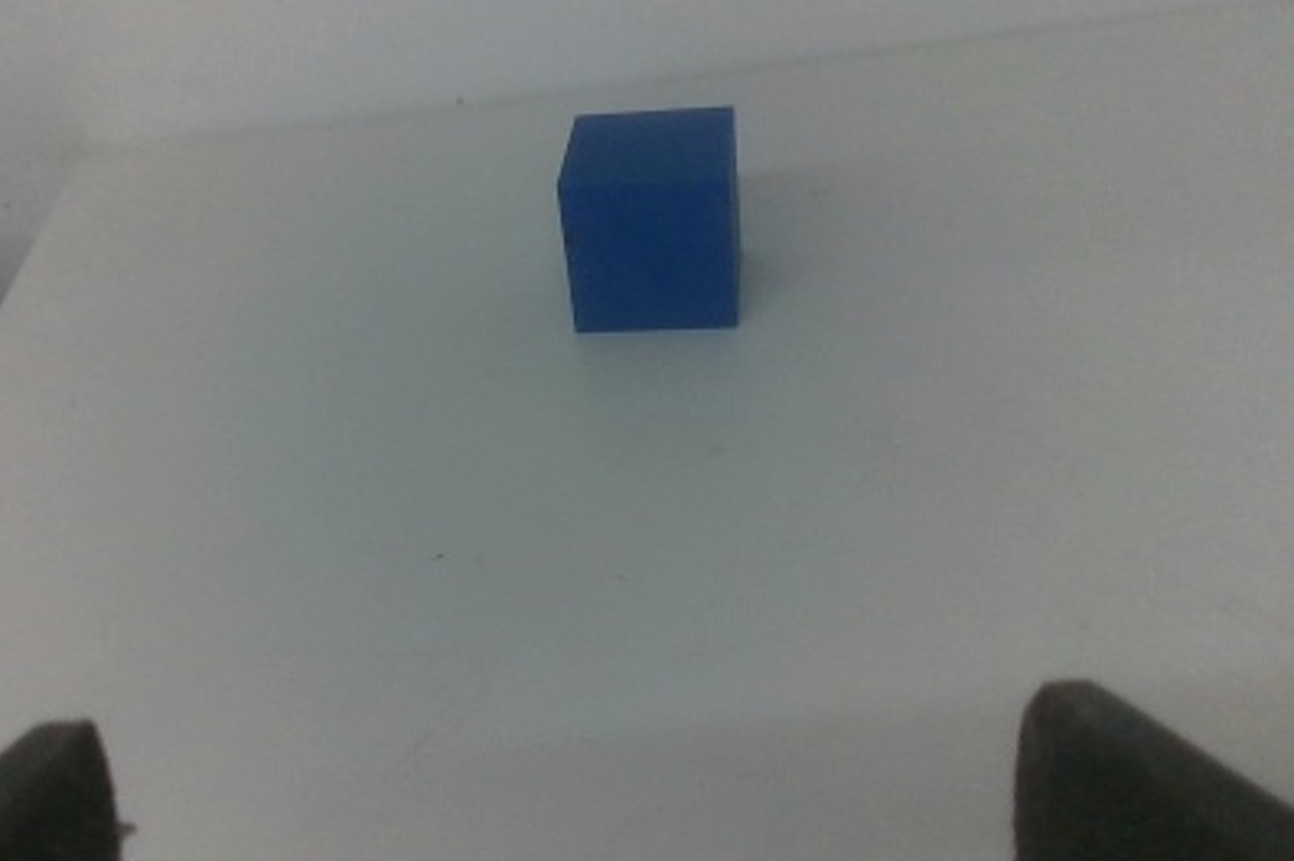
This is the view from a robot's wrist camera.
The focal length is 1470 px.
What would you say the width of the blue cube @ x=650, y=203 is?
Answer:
0.049 m
